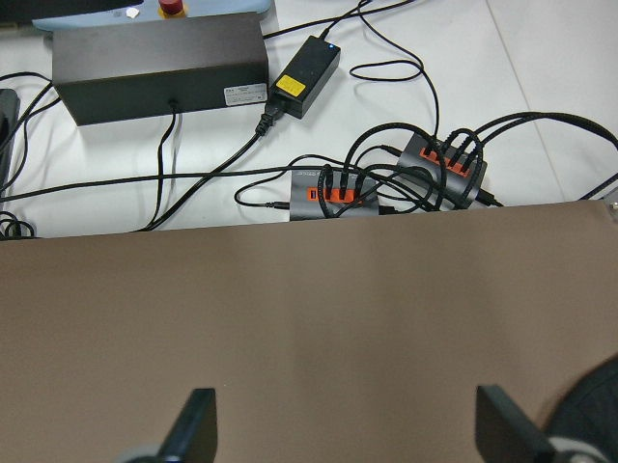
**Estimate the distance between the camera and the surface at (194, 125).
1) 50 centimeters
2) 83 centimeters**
1

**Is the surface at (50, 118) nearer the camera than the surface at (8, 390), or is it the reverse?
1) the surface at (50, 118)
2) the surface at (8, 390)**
2

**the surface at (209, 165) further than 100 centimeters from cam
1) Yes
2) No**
2

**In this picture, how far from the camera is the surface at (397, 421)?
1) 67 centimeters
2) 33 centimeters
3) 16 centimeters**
2

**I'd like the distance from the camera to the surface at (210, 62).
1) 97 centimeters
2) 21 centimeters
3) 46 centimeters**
3

